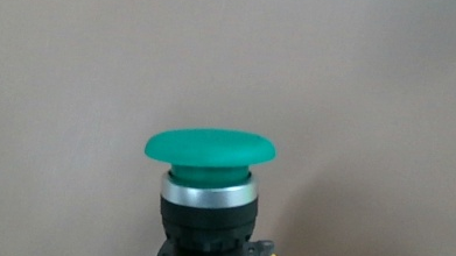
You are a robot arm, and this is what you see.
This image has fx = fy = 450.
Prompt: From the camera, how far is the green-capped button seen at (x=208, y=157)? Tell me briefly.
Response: The camera sees the green-capped button seen at (x=208, y=157) at a depth of 5.1in.

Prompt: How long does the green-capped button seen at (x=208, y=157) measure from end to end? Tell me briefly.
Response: Taking its longest dimension, the green-capped button seen at (x=208, y=157) measures about 1.4in.

